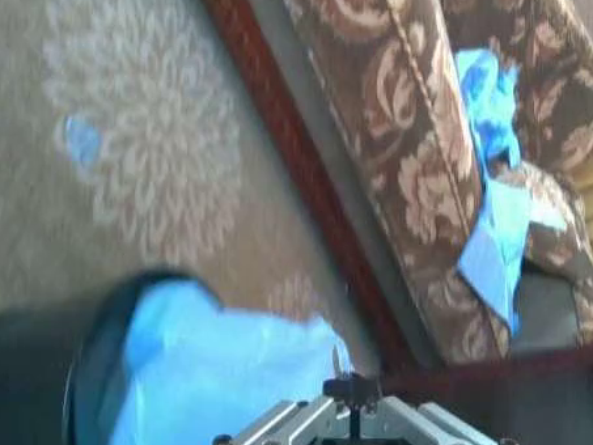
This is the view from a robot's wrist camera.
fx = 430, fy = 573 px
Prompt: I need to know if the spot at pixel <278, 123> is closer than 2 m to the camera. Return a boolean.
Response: true

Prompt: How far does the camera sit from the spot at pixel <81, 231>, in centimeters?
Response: 66.0 cm

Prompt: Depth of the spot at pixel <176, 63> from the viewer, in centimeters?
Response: 88.6 cm

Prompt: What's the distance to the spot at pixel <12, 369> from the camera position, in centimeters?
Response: 41.8 cm

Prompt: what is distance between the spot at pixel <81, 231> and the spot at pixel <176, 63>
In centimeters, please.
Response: 34.6 cm

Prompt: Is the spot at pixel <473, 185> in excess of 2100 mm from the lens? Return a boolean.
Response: false

